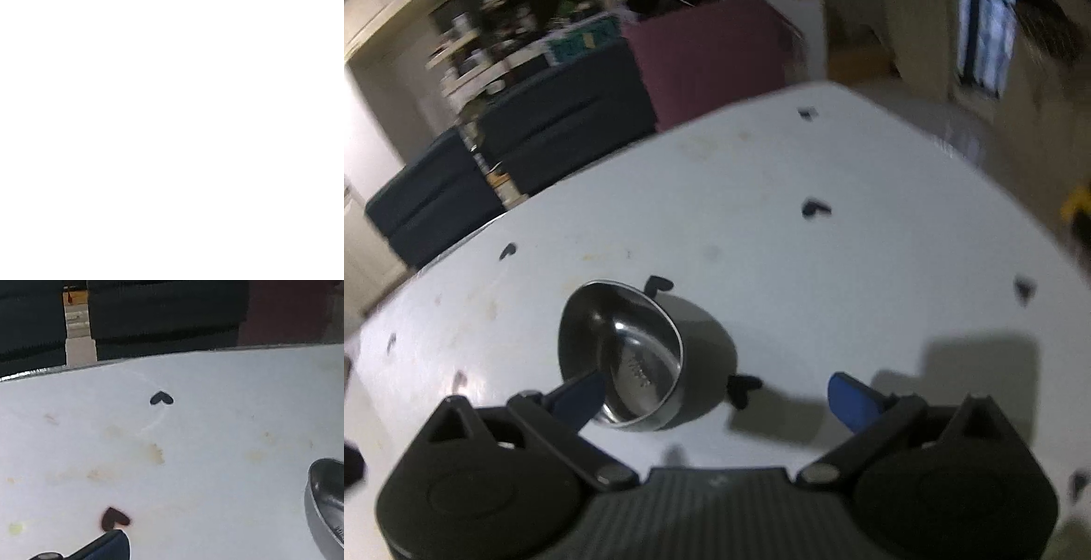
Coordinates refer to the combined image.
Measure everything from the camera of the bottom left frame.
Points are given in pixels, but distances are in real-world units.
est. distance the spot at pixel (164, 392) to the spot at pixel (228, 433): 10 cm.
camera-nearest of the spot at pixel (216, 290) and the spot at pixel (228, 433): The spot at pixel (228, 433).
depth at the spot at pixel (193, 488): 36 cm.
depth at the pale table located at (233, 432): 42 cm.
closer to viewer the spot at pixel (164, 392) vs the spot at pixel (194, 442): The spot at pixel (194, 442).
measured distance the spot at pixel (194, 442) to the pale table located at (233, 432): 5 cm.
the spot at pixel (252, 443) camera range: 40 cm.
